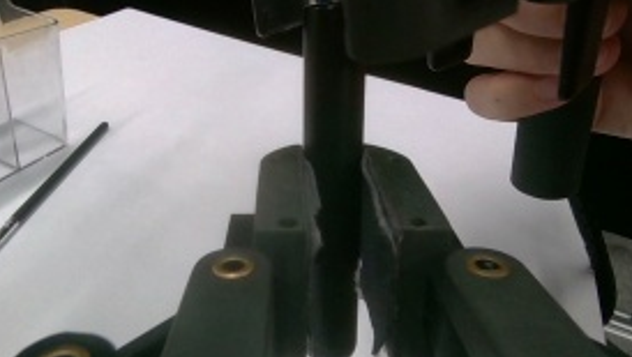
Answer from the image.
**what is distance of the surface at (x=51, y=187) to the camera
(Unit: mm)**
286

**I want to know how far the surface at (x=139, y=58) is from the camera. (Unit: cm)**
46

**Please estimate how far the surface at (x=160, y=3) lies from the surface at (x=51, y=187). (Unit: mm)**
945

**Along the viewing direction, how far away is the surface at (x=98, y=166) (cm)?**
31

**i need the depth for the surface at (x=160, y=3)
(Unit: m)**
1.11

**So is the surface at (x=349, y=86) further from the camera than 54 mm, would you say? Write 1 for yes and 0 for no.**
1

